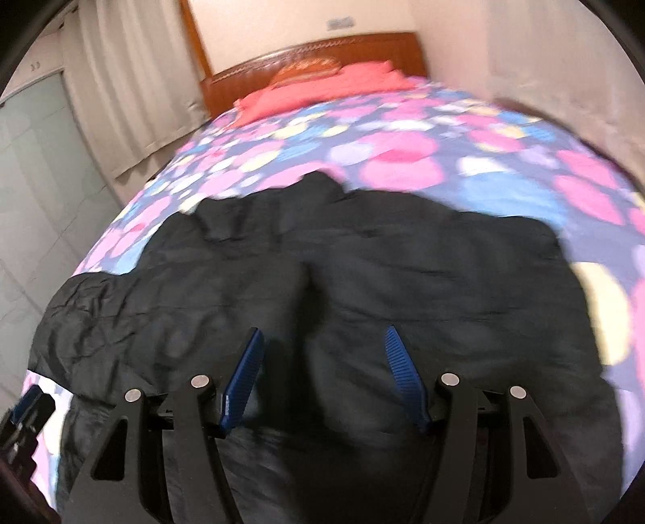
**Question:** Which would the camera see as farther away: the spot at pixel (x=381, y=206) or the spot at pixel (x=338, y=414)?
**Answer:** spot at pixel (x=381, y=206)

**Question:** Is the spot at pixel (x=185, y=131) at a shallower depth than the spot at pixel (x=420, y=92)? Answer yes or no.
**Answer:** No.

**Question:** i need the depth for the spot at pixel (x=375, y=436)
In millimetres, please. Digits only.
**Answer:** 110

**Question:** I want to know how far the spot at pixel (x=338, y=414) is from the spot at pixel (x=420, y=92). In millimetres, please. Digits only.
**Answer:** 1131

